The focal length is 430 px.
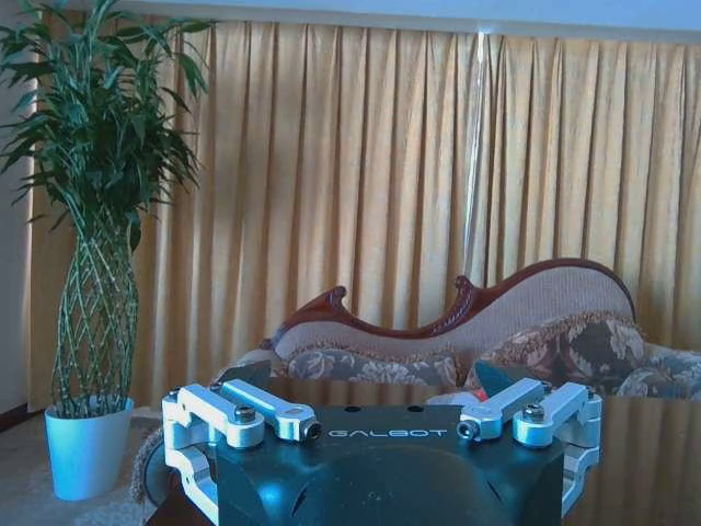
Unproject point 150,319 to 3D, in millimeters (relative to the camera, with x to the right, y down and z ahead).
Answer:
(-1159, 293, 2470)

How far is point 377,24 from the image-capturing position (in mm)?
2411

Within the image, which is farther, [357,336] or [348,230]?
[348,230]

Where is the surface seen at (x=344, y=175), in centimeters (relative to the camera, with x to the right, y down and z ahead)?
(-4.5, -52.8, 246.6)

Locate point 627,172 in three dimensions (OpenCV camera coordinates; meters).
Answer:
(1.598, -0.557, 2.492)

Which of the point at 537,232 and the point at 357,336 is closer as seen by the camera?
the point at 357,336

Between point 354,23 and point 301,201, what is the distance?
1.038 m

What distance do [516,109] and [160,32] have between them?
188.3 cm

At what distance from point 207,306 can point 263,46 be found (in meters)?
1.514

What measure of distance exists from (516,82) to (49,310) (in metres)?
2.982

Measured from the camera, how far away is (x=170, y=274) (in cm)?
246.5

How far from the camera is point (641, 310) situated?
98.10 inches

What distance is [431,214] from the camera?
96.83 inches

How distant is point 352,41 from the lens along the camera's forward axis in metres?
2.445

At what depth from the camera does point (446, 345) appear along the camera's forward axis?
184.3 centimetres

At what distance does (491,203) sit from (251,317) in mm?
1536

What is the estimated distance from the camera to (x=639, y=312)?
98.58 inches

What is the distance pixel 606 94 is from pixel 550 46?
16.87 inches

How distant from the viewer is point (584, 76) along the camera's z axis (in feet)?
8.161

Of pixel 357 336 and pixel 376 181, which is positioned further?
pixel 376 181

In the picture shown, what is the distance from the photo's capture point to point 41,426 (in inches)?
91.04
